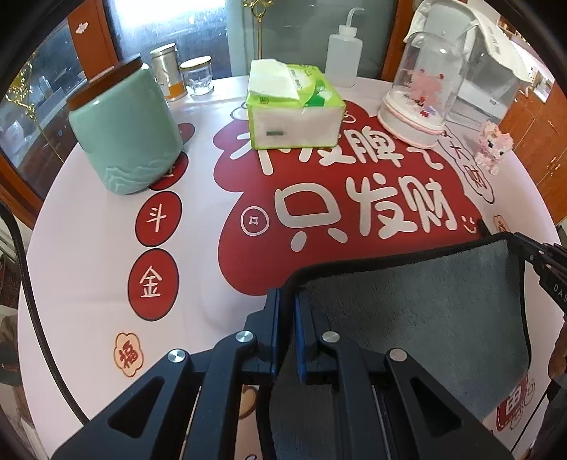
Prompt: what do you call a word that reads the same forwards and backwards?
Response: a palindrome

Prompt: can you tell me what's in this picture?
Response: a white table with red and white japanese-style lettering holds a green jar, a pack of tissues, a glass dome and a pump bottle, with a dark grey cloth item and black gripper parts in front.

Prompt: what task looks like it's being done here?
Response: handling a dark grey cloth item

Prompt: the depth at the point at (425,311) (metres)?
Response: about 0.14 metres

